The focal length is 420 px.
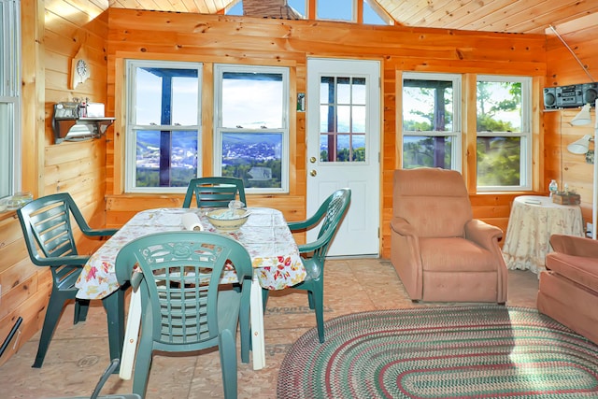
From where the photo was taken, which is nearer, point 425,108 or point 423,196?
point 423,196

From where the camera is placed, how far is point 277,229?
93.7 inches

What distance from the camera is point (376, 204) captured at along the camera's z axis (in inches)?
175

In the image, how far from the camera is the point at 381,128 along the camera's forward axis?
4379 millimetres

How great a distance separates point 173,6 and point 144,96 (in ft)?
3.73

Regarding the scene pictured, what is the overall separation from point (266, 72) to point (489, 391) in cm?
338

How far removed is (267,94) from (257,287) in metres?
2.71

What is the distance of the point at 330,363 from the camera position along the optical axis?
2.30m

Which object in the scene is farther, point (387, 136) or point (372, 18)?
point (372, 18)

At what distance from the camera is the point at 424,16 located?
5105mm

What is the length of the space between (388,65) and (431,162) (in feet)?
3.76

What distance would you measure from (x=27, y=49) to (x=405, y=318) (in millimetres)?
2952

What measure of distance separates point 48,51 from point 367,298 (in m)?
2.86

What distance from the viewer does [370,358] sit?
236 cm

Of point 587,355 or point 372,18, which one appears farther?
point 372,18

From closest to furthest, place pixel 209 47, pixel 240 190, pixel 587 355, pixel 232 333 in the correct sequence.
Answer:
1. pixel 232 333
2. pixel 587 355
3. pixel 240 190
4. pixel 209 47

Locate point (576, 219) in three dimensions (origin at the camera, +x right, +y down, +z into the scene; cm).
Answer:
(237, 17, 357)

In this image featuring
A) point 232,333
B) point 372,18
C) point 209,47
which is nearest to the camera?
point 232,333

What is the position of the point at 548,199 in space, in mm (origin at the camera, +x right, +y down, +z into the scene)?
(2421, 0, 4043)

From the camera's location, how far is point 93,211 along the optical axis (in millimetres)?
3738

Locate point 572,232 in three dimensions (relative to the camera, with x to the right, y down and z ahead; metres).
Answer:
(2.34, 0.28, 3.57)

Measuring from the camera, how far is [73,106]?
2.93m

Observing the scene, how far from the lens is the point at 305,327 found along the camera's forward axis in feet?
9.04
